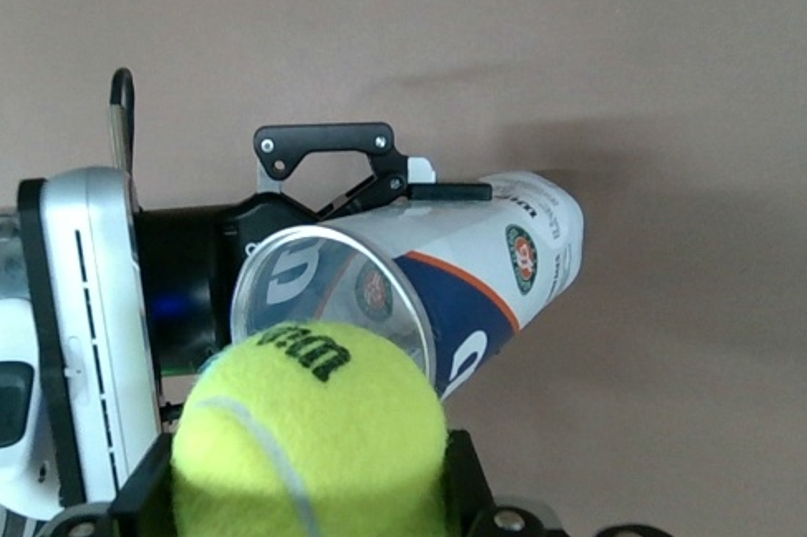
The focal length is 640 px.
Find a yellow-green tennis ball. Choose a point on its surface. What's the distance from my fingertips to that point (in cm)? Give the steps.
Where the fingertips would meet: at (313, 458), depth: about 16.4 cm
Yellow-green tennis ball: at (312, 433), depth: about 11.9 cm
Ahead = object depth - fingertip depth = 11.9 - 16.4 = -4.5 cm
Right of the fingertips: about 0.3 cm
Down from the fingertips: about -2.1 cm
Distance = sqrt(ahead^2 + right^2 + down^2) = sqrt((-4.5)^2 + 0.3^2 + (-2.1)^2) = 5.0 cm
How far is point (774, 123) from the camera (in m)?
0.298
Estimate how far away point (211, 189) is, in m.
0.501
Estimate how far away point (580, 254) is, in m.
0.347
